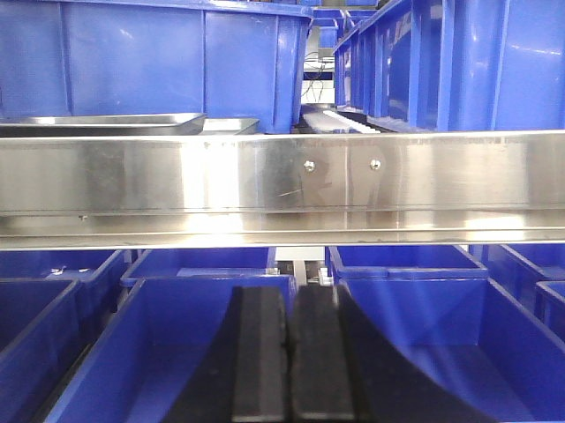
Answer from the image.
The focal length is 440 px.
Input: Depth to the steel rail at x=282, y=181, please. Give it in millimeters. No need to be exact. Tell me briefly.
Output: From the viewpoint of this photo, the steel rail at x=282, y=181 is 361mm away.
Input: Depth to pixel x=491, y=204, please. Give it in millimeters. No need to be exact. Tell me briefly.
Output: From the viewpoint of this photo, pixel x=491, y=204 is 363mm away.
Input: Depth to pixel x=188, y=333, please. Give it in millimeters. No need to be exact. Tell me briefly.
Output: From the viewpoint of this photo, pixel x=188, y=333 is 980mm away.
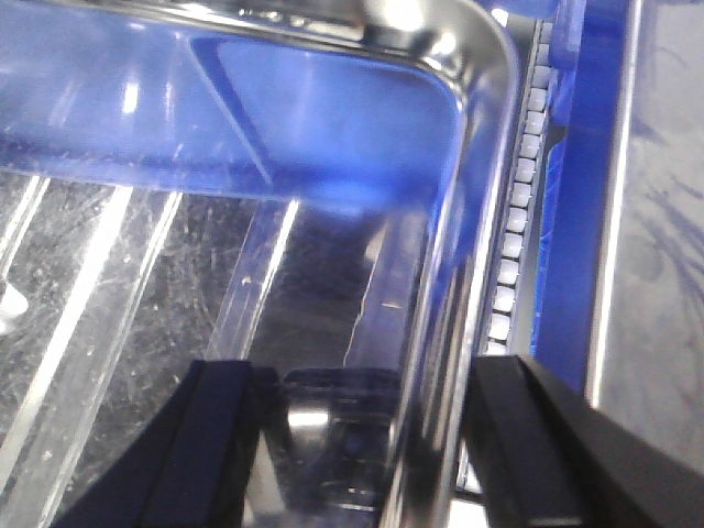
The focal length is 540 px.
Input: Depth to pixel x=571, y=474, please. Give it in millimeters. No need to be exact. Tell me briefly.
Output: From the viewpoint of this photo, pixel x=571, y=474 is 82mm away.
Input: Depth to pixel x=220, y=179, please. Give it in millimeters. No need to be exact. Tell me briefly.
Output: From the viewpoint of this photo, pixel x=220, y=179 is 240mm away.
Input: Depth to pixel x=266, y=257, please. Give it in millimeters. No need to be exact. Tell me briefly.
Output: From the viewpoint of this photo, pixel x=266, y=257 is 229mm away.
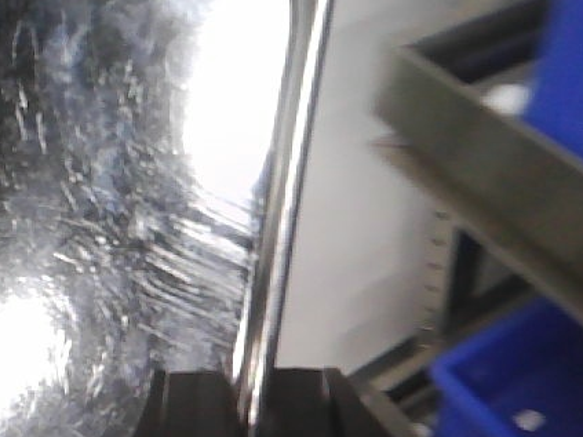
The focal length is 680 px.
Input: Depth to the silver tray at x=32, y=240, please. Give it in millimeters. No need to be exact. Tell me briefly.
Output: From the viewpoint of this photo, the silver tray at x=32, y=240 is 149mm away.
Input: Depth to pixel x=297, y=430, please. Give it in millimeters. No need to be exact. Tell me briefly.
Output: From the viewpoint of this photo, pixel x=297, y=430 is 95mm away.
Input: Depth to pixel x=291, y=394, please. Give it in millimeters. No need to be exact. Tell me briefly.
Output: From the viewpoint of this photo, pixel x=291, y=394 is 103mm away.
